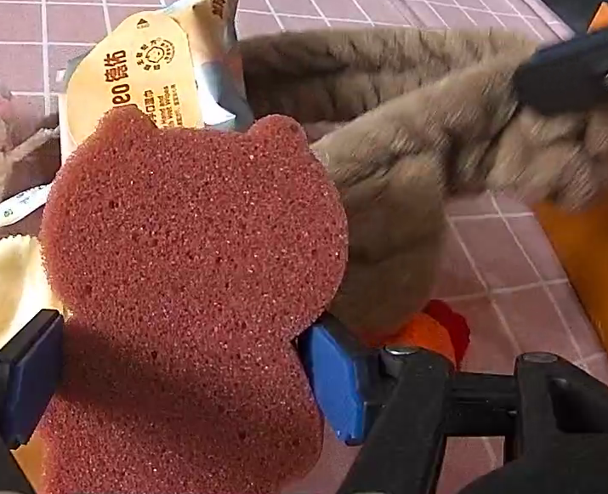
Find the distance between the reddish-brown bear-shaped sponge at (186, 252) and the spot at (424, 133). roughly 3.5 inches
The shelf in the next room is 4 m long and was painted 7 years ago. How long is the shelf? 4 m
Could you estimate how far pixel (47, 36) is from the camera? roughly 12.4 inches
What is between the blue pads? A reddish-brown sponge.
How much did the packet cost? Can't tell from the photo.
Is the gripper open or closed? It is closed around an object, with its jaws held apart by it.
